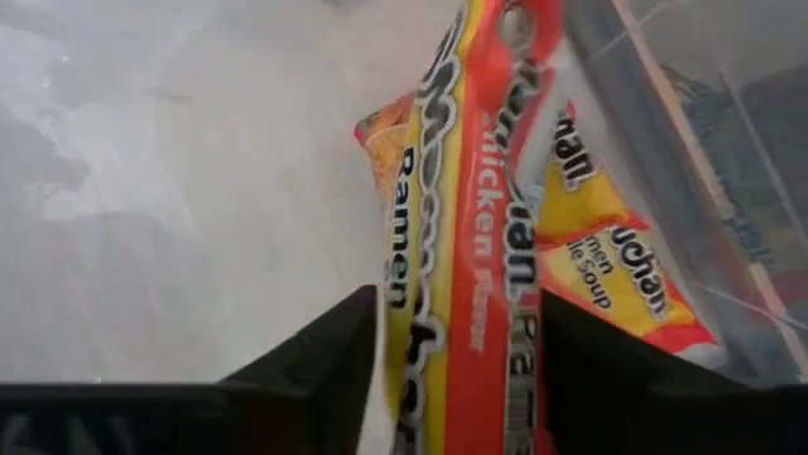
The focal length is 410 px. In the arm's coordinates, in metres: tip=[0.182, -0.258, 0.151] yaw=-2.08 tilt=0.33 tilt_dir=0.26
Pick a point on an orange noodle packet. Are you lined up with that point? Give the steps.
Orange noodle packet: pixel (467, 240)
Where the gripper would land: (444, 299)
Error right in the picture ≈ 0.009 m
Error up in the picture ≈ 0.021 m
Picture right, in the arm's axes = (cos(yaw), sin(yaw)) = (cos(-2.08), sin(-2.08)) = (-0.487, -0.873)
Picture up, in the arm's axes = (-sin(yaw), cos(yaw)) = (0.873, -0.487)
Move = error right * picture right + error up * picture up = 0.009 * (-0.487, -0.873) + 0.021 * (0.873, -0.487) = (0.014, -0.018) m
Target = tip + move = (0.182, -0.258) + (0.014, -0.018) = (0.196, -0.276) m
Length of the move = sqrt(0.014^2 + (-0.018)^2) = 0.023 m
Lined up (within 0.02 m)? 0.023 >= 0.02, so no
